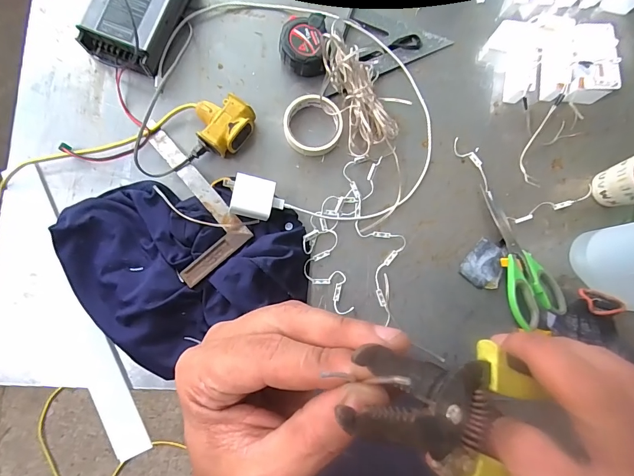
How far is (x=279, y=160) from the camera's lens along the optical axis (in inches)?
22.88

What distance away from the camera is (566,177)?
0.616 m

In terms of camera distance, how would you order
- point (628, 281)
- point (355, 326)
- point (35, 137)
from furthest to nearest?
point (35, 137), point (628, 281), point (355, 326)

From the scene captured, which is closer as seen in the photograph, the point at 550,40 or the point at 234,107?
the point at 234,107

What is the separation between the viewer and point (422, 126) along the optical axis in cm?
60.0

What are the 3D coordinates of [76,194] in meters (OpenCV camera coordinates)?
(-0.364, -0.066, 0.554)

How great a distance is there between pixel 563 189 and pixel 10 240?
2.854 feet

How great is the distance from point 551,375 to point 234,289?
0.407m

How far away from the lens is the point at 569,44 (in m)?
0.596

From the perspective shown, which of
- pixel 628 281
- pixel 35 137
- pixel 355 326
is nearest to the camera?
pixel 355 326

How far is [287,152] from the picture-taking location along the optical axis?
58.1 centimetres

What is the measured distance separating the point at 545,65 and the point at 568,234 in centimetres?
28.5

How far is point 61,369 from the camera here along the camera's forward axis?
0.558 metres

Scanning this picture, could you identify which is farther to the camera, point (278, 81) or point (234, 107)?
point (278, 81)

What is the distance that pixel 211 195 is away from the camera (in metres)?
0.535

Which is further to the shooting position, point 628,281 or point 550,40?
point 550,40

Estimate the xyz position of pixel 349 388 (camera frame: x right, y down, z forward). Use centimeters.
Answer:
(1.2, 5.4, 13.2)

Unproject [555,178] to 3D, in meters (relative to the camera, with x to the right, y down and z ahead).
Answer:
(0.397, -0.100, 0.611)

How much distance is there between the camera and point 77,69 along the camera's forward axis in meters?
0.576

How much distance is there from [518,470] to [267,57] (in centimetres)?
61.6

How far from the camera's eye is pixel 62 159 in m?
0.556

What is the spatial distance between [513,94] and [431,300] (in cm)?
36.4

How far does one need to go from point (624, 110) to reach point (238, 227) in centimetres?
66.7
